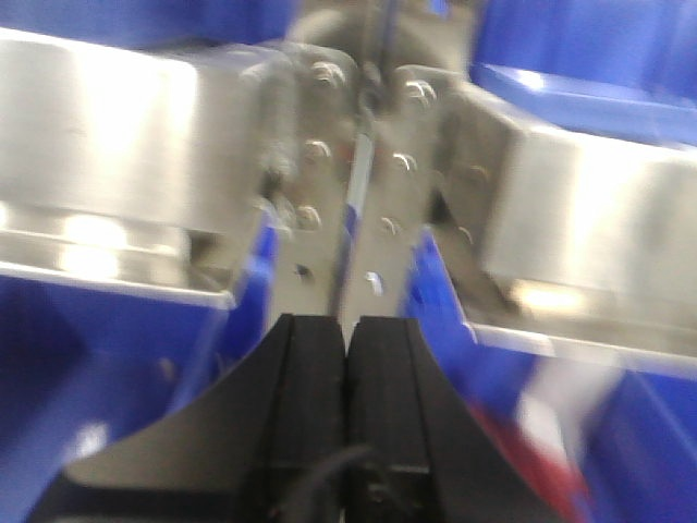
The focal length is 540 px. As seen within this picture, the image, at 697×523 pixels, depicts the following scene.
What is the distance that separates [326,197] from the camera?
36.7cm

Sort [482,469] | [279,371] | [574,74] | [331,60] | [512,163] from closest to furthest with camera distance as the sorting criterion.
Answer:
[482,469]
[279,371]
[512,163]
[331,60]
[574,74]

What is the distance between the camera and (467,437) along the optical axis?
2.86 inches

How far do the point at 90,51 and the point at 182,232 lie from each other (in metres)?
0.081

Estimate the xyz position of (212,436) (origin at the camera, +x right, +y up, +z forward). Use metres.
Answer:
(-0.015, -0.025, 0.068)

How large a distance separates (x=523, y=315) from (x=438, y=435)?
20.3 cm

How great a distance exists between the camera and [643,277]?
245 millimetres

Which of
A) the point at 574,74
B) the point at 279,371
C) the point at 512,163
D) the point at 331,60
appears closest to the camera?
the point at 279,371

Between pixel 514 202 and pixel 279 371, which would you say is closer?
pixel 279 371

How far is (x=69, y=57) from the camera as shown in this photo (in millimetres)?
202

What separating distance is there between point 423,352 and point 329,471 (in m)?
0.033

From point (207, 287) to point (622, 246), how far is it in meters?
0.188

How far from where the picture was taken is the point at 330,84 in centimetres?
32.3

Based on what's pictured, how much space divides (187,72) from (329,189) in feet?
0.545

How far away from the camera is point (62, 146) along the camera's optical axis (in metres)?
0.219

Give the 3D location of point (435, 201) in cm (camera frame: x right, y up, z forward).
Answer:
(6.8, 2.5, 37.1)

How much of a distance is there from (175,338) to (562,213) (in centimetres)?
72.0

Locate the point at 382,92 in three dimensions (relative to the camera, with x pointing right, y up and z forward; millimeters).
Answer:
(30, 93, 342)

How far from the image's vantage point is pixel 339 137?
0.341 metres

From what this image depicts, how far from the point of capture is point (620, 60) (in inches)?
25.06

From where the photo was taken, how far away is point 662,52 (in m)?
0.629

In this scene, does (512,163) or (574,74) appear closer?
(512,163)

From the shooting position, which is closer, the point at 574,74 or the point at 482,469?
the point at 482,469
